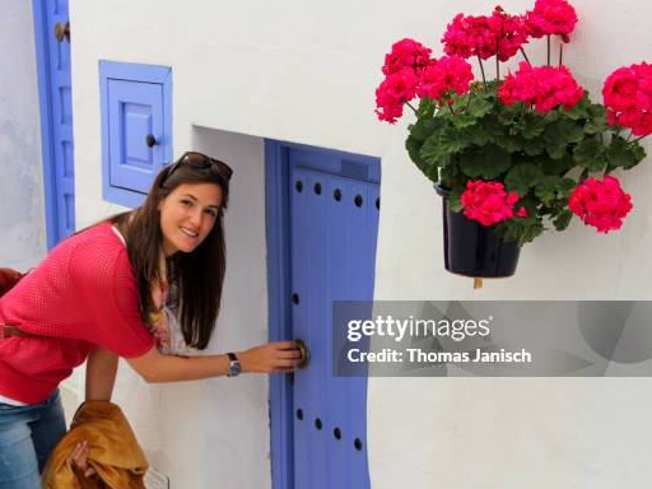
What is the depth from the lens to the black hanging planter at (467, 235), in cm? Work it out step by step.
Edges: (434, 188), (520, 251)
Physical size across the line of sight ≈ 22.0 cm
Apparent size = √((520 - 434)² + (251 - 188)²) = 107 px
Focal length ≈ 1130 px
Distance = focal length · physical size / apparent size = 1130 · 22.0 / 107 = 232.3 cm
